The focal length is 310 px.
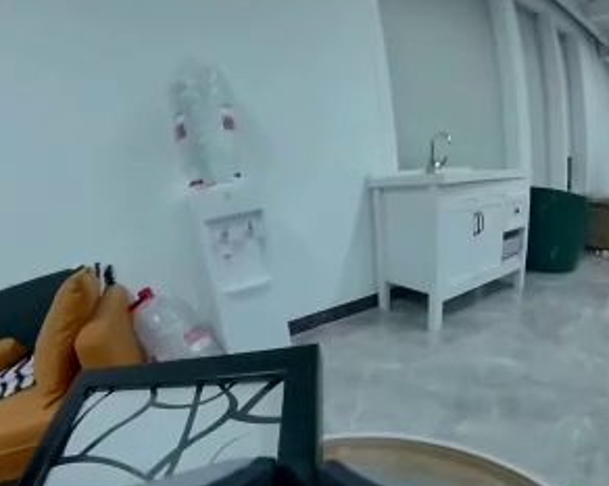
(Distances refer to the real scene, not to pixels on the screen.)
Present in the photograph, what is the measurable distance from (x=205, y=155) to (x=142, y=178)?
0.33m

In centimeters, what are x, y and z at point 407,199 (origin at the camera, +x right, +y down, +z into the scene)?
(53.7, -23.6, 162.2)

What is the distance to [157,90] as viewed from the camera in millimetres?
1294

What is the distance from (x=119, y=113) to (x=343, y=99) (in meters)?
1.13

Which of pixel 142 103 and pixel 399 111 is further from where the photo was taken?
pixel 399 111

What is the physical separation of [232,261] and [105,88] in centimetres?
95.0

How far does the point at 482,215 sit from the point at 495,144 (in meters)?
1.43

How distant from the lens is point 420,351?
141.3cm

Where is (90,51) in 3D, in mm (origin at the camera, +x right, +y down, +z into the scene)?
(-908, -874, 1141)

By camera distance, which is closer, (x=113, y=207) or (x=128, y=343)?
(x=128, y=343)

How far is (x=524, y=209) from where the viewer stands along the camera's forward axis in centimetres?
186.2

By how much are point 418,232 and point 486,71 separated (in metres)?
2.00

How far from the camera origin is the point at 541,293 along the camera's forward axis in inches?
73.38

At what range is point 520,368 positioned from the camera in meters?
1.15

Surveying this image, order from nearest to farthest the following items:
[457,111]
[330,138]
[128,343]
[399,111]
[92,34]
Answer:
[128,343] < [92,34] < [330,138] < [399,111] < [457,111]

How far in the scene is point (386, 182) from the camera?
1.71 meters

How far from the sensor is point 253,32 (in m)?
1.45

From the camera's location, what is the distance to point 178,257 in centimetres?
141.5

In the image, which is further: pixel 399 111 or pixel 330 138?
pixel 399 111

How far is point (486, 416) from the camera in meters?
0.93

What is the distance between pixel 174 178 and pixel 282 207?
551 mm

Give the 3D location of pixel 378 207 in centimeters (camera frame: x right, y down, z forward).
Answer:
(42.8, -21.1, 182.0)

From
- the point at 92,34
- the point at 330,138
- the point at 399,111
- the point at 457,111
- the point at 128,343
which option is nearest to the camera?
the point at 128,343
